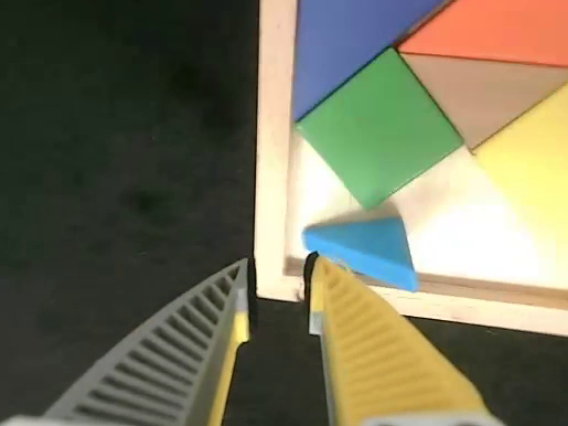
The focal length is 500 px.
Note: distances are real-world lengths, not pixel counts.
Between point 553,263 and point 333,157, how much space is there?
80 mm

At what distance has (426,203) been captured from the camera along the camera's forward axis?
16.1cm

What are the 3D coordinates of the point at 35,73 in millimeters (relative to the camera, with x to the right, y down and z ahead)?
(-79, -45, 159)

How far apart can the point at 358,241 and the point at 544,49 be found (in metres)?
0.075

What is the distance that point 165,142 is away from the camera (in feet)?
0.537

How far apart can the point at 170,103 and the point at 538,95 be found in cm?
10.9

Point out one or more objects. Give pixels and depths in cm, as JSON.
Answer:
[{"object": "small light blue triangle", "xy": [362, 249], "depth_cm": 15.9}, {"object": "green square", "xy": [381, 128], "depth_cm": 15.1}, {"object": "square wooden tray", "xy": [275, 107], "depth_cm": 15.2}, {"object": "dark blue triangle", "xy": [362, 6], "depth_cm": 13.8}, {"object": "yellow triangle", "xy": [567, 171], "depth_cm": 15.1}]

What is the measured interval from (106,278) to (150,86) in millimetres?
76

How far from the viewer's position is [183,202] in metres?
0.172

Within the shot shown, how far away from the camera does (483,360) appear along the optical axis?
0.183 meters

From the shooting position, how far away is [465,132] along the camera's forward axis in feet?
0.492

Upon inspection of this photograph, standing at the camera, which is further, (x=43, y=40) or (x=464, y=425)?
(x=43, y=40)

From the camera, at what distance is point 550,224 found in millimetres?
159

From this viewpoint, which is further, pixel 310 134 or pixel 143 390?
pixel 310 134

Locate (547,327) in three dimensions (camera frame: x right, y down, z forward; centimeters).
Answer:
(8.9, 3.8, 17.2)

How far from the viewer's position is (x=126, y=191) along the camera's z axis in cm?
17.2

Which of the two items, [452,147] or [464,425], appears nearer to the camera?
[464,425]

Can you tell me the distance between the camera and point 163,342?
0.097 m
